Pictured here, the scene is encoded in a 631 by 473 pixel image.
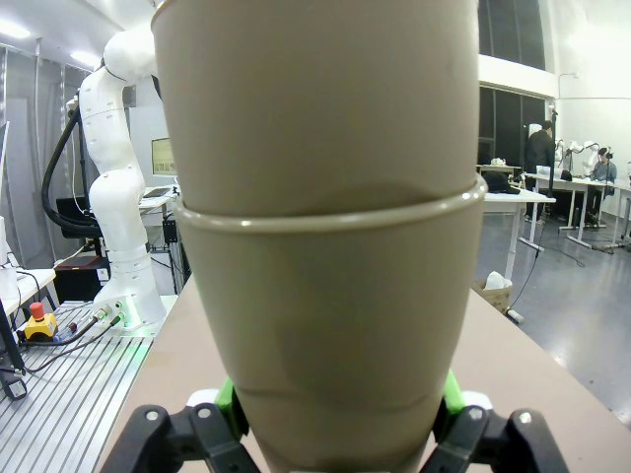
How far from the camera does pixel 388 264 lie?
2.42 inches

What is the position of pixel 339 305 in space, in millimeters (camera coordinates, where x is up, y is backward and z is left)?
(-11, -65, -5)

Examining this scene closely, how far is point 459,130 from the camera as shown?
2.29 inches

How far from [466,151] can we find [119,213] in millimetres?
824

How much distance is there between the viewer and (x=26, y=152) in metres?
2.926

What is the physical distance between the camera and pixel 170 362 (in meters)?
0.476

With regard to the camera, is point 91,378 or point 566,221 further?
point 566,221

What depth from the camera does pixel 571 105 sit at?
456.4cm

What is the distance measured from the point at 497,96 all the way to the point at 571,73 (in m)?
1.548

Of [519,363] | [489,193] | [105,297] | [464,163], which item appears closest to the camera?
[464,163]

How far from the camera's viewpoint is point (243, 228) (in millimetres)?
61

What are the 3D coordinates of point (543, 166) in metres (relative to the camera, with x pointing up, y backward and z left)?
(1.009, -3.566, -2.767)

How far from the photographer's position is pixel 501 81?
5.133 meters

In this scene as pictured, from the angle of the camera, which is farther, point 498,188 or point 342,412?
point 498,188

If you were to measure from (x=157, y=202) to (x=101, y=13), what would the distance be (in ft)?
7.984

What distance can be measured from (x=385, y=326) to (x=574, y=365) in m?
2.258

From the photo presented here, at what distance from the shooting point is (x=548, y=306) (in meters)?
2.290

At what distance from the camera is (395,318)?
67 mm

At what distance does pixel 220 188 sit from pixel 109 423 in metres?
0.647

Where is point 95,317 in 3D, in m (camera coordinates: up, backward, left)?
(-0.169, -0.745, 0.543)

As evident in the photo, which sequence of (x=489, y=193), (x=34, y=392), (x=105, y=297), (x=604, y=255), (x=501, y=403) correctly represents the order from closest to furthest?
(x=501, y=403) → (x=34, y=392) → (x=105, y=297) → (x=489, y=193) → (x=604, y=255)

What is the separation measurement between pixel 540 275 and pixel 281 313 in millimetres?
3515

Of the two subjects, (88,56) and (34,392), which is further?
(88,56)
